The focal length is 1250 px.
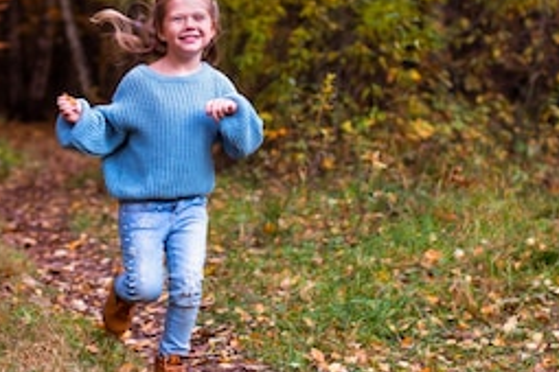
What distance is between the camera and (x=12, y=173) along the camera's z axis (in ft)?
46.4

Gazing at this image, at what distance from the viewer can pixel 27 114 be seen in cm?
2309

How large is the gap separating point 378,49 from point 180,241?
605 cm

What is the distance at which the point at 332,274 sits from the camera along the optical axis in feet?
25.8

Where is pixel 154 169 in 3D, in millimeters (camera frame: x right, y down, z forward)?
(-589, -77, 5845)

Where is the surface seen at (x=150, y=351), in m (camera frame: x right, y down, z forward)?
(-0.71, 0.91, 6.85)

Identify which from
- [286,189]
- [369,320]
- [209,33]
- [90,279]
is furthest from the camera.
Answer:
[286,189]

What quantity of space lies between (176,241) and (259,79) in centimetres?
615

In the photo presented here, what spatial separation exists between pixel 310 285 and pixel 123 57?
1.96 meters

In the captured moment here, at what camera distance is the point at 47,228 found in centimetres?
1059

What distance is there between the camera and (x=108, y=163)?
597cm

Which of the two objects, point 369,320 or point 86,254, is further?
point 86,254

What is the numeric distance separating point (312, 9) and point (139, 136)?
5.52 m

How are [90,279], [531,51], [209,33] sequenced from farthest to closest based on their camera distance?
[531,51] → [90,279] → [209,33]

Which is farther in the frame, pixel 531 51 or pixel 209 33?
pixel 531 51

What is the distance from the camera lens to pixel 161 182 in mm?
5850

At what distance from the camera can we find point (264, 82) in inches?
472

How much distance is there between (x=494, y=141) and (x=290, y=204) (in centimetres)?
276

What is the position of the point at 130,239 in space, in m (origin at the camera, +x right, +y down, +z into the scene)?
(-0.71, 0.26, 5.93)

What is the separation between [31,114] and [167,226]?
17.6 metres

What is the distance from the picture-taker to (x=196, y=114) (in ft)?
19.2

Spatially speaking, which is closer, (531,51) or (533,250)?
(533,250)

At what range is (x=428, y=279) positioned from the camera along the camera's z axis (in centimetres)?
750
